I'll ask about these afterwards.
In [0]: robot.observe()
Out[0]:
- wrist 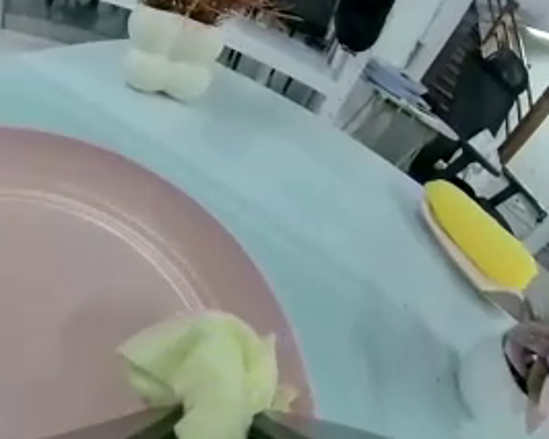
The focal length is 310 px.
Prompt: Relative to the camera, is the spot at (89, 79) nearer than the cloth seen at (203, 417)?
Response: no

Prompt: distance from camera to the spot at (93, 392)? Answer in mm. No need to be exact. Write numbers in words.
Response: ninety-three millimetres

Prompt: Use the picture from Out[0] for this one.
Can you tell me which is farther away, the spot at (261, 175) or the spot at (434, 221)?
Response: the spot at (434, 221)

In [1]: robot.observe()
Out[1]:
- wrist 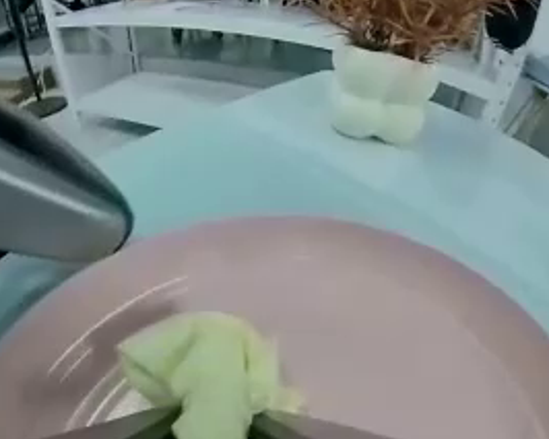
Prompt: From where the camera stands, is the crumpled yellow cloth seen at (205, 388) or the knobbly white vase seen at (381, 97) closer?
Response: the crumpled yellow cloth

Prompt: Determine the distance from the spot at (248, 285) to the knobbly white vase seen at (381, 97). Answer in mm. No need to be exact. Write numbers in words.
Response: two hundred sixteen millimetres

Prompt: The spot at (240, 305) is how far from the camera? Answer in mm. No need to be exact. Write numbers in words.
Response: one hundred forty-one millimetres

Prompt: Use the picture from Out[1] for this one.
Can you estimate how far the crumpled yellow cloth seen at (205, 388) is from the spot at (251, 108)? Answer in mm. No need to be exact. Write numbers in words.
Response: two hundred ninety-seven millimetres

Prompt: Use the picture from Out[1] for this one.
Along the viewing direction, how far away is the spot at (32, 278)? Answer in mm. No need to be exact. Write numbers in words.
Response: one hundred forty millimetres

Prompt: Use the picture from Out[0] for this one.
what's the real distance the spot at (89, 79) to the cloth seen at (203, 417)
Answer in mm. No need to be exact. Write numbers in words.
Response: three hundred seventeen millimetres

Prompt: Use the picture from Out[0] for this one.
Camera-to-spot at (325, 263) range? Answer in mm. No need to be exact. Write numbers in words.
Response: two hundred twenty-one millimetres

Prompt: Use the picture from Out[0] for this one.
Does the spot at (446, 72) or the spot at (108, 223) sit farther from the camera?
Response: the spot at (446, 72)

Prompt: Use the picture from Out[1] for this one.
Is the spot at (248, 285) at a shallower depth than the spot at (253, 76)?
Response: yes

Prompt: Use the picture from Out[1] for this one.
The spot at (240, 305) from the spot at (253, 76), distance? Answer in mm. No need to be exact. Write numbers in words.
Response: one thousand nine hundred thirty-five millimetres

